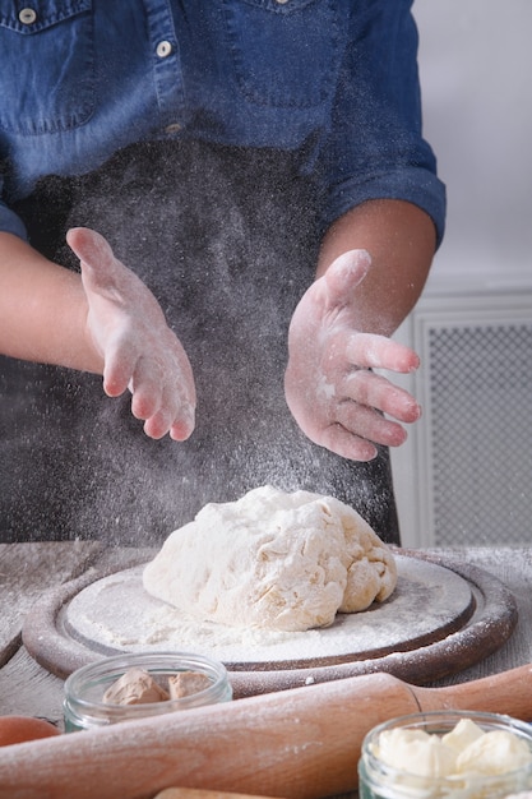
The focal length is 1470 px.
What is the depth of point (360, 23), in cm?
150.1
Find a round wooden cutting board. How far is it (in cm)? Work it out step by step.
Location: (276, 660)
Opposite edges: (23, 633), (513, 626)
Apparent size = √((513 − 23)² + (633 − 626)²) = 490 px
Real size ≈ 33.5 cm
Depth = focal length × real size ÷ apparent size = 1470 × 33.5 ÷ 490 = 100.5 cm
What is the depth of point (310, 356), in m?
1.36
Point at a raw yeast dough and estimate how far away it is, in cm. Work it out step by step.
Location: (273, 562)
Opposite edges: (146, 567), (393, 559)
Apparent size = √((393 − 146)² + (567 − 559)²) = 247 px
Real size ≈ 17.6 cm
Depth = focal length × real size ÷ apparent size = 1470 × 17.6 ÷ 247 = 104.7 cm
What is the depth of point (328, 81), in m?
1.52
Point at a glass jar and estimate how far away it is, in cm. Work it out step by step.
Location: (157, 669)
Opposite edges: (64, 700), (226, 673)
Apparent size = √((226 − 64)² + (700 − 673)²) = 164 px
Real size ≈ 9.2 cm
Depth = focal length × real size ÷ apparent size = 1470 × 9.2 ÷ 164 = 82.5 cm
